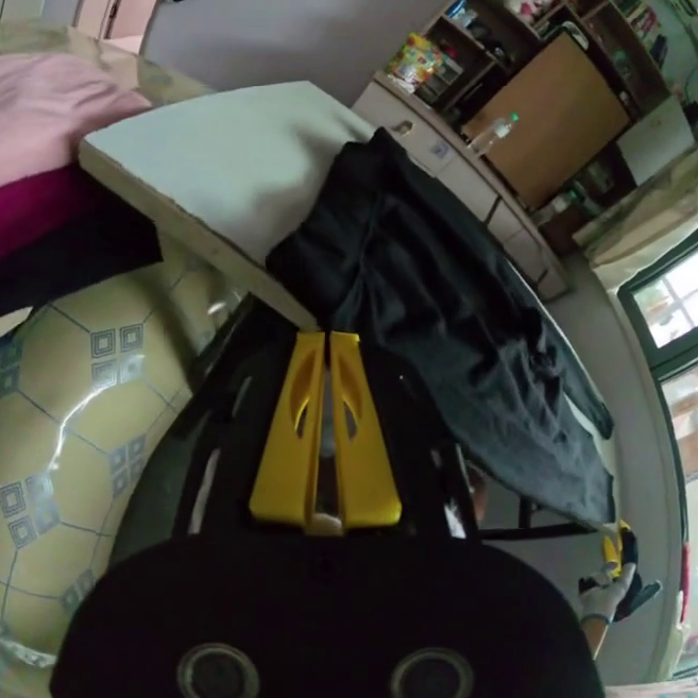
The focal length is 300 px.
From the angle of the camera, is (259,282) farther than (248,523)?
Yes

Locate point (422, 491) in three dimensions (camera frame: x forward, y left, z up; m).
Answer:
(0.066, -0.018, -0.034)

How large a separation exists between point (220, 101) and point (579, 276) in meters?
1.639

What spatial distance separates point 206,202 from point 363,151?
0.233 metres

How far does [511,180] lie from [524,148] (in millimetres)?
164

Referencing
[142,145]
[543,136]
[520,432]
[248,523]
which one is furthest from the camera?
[543,136]

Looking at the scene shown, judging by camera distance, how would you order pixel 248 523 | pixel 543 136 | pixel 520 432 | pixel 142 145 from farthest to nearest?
1. pixel 543 136
2. pixel 520 432
3. pixel 142 145
4. pixel 248 523

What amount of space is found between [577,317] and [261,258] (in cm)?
149.2

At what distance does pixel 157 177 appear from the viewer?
148 millimetres

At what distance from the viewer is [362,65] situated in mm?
1072

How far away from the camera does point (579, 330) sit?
1113 millimetres

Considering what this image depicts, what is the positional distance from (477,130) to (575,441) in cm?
123.7

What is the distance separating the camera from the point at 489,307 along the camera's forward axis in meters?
0.344

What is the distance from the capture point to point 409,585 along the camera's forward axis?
4.4cm

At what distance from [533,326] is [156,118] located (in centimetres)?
49.7

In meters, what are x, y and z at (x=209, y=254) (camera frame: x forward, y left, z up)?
(0.172, 0.090, 0.060)

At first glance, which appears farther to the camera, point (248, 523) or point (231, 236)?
point (231, 236)

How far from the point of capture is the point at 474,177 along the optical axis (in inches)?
39.04

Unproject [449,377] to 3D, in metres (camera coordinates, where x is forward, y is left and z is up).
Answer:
(0.264, -0.093, -0.027)

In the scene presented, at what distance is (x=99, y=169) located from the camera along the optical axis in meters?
0.134

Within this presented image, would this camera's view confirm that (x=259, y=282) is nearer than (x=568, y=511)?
Yes

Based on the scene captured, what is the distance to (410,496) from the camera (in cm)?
6.5

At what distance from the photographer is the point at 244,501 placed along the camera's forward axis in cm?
6.3
